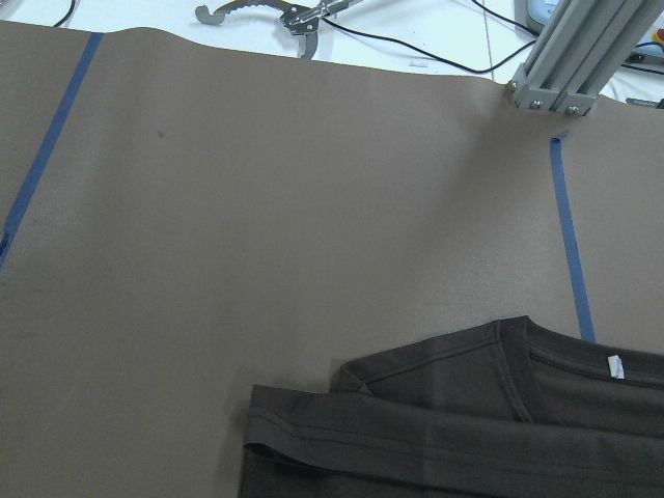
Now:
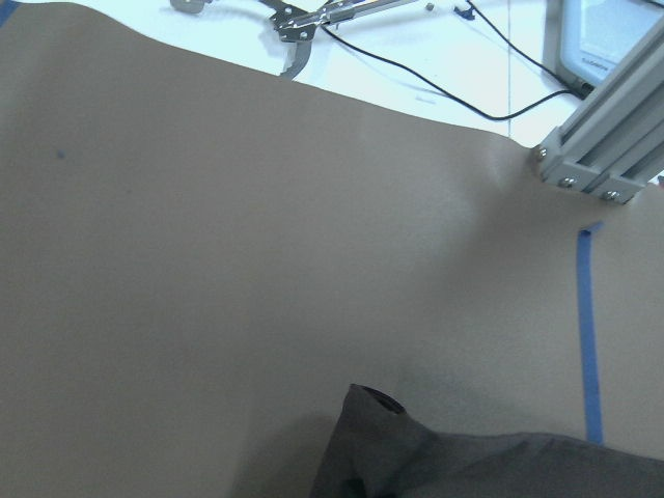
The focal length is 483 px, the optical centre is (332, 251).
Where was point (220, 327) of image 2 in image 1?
[294, 235]
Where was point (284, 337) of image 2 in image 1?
[339, 237]
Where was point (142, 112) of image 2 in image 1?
[208, 98]
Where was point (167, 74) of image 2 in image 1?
[220, 68]
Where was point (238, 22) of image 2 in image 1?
[253, 25]
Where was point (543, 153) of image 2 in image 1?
[514, 85]
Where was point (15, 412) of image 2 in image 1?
[170, 300]
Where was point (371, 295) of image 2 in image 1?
[397, 203]
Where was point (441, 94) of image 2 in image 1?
[432, 59]
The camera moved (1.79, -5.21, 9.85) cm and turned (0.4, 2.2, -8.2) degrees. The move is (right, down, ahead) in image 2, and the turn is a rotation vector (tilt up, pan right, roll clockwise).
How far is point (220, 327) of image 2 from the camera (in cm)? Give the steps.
Same point in image 1: (294, 235)
Lens distortion: small
Corrected for the turn = (294, 235) rotated by (-0.4, -2.2, 8.2) degrees = (278, 232)
Disparity in y = 232 - 327 = -95 px
Pixels from centre = 232 - 251 = -19 px
Depth = (focal length * move down - pixels from centre * move ahead) / disparity = (483 * (-5.21) - (-19) * 9.85) / (-95) = (-2516.43 - (-187.15)) / (-95) = -2329.28 / (-95) = 24.5 cm
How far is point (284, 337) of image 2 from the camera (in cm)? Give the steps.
Same point in image 1: (339, 237)
Lens distortion: small
Corrected for the turn = (339, 237) rotated by (-0.4, -2.2, 8.2) degrees = (322, 240)
Disparity in y = 240 - 337 = -97 px
Pixels from centre = 240 - 251 = -11 px
Depth = (focal length * move down - pixels from centre * move ahead) / disparity = (483 * (-5.21) - (-11) * 9.85) / (-97) = (-2516.43 - (-108.35)) / (-97) = -2408.08 / (-97) = 24.8 cm
